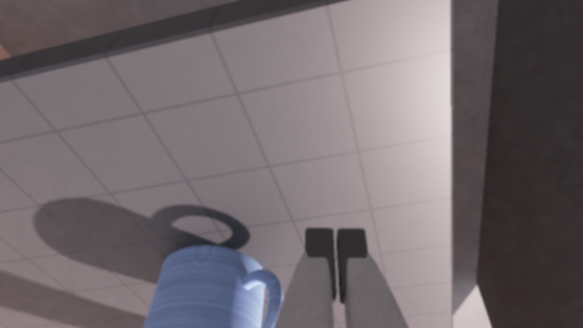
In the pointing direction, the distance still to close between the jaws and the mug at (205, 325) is 3 centimetres.
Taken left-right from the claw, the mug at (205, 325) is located 8 centimetres left.
